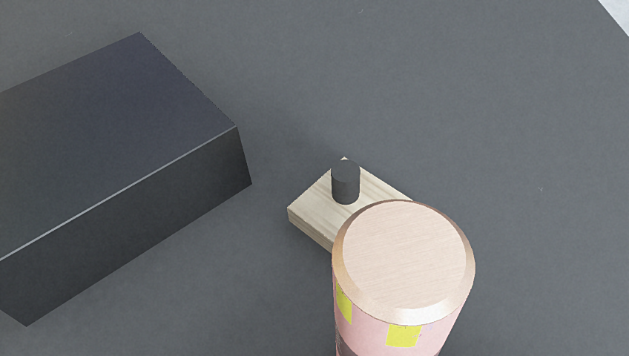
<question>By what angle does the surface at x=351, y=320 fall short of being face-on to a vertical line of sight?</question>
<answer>90°</answer>
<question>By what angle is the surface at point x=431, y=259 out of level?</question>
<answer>0°</answer>
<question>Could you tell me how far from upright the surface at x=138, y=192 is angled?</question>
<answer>0°</answer>
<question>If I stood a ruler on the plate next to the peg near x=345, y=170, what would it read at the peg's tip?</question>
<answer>2.6 cm</answer>
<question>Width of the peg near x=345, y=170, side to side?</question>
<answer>2.0 cm</answer>
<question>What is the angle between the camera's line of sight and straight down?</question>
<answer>39°</answer>
